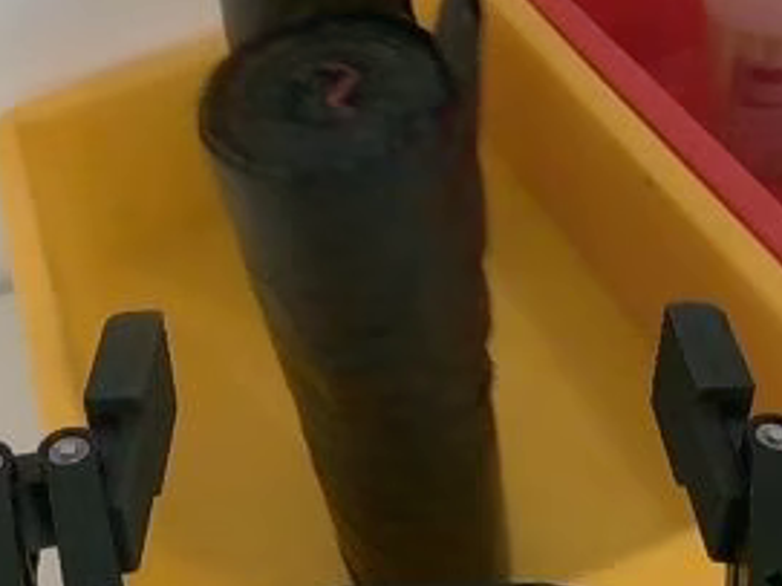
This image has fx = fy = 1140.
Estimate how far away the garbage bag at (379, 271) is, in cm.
20.2
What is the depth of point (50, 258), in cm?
33.0
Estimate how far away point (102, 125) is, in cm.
36.7
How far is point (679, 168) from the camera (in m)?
0.30
